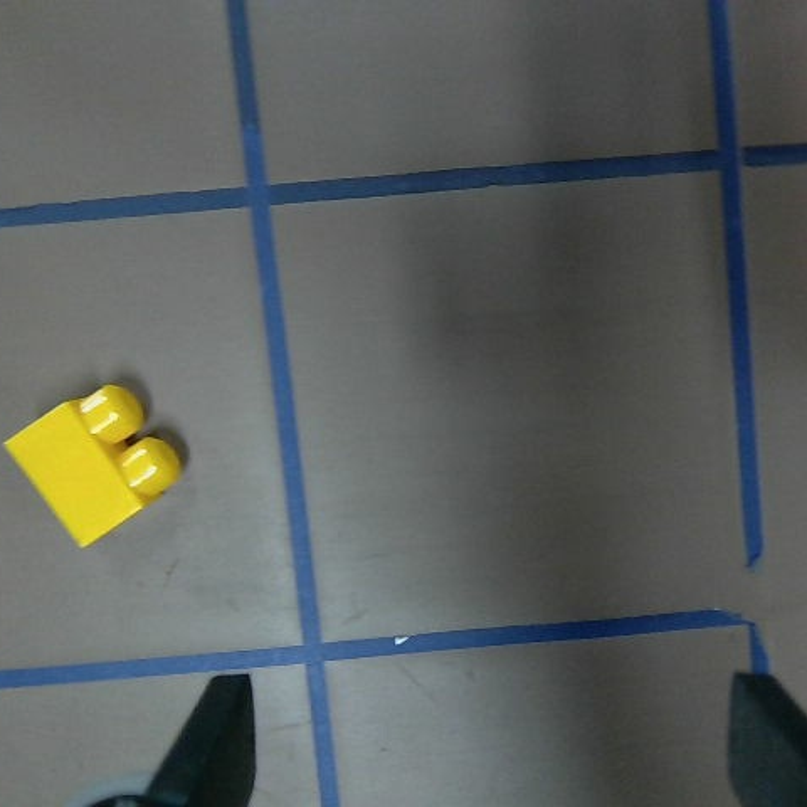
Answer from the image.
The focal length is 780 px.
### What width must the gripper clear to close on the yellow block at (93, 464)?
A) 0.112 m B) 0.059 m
B)

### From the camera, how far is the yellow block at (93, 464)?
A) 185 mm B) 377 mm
B)

